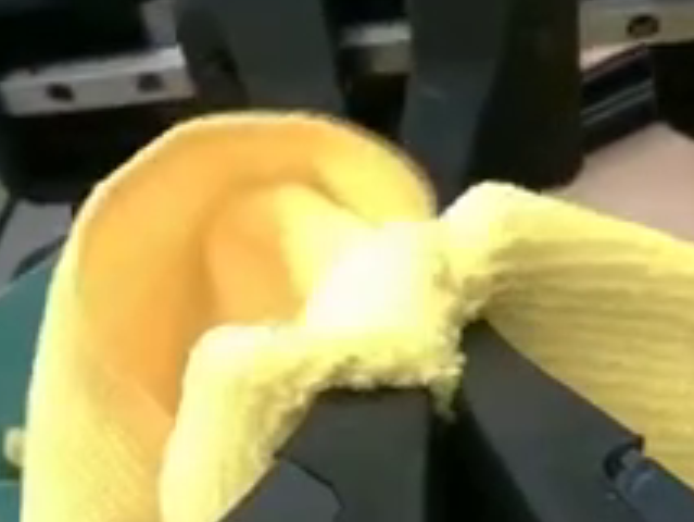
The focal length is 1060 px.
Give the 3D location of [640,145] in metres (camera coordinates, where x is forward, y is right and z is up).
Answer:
(0.672, 0.187, 0.074)

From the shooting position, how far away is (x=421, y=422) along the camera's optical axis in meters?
0.080

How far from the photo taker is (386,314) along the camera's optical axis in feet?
0.305

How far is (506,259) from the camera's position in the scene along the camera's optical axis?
10.3 cm

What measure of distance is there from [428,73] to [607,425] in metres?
0.119

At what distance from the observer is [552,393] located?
0.278 feet

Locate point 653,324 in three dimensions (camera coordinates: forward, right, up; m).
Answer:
(0.109, 0.031, -0.006)

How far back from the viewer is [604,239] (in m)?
0.108

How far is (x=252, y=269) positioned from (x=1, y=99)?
114mm

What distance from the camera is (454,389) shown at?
3.49 inches

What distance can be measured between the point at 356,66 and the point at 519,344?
10.7 centimetres

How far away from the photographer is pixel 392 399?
85 mm

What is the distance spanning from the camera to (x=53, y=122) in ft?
0.737

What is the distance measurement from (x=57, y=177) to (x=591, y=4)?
0.119 meters

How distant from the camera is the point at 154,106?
0.720 feet

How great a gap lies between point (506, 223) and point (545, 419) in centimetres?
2.9

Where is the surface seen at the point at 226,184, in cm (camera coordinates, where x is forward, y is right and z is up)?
(13.6, -1.5, 1.0)
